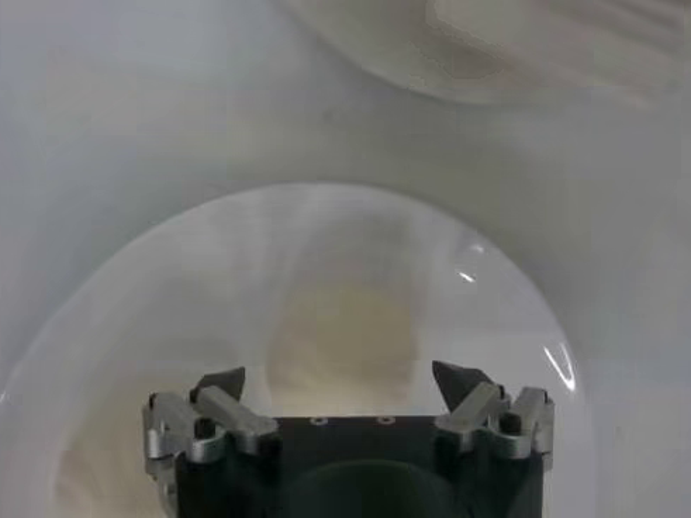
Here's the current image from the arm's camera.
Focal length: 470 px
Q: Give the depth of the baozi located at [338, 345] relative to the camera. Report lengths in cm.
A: 25
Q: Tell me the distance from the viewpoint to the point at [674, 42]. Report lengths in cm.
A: 31
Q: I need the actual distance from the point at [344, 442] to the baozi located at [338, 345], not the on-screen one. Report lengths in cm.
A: 10
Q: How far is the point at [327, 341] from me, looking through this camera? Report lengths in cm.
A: 25
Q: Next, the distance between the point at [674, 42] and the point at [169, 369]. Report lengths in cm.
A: 37
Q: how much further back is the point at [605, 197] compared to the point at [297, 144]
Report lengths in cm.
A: 5
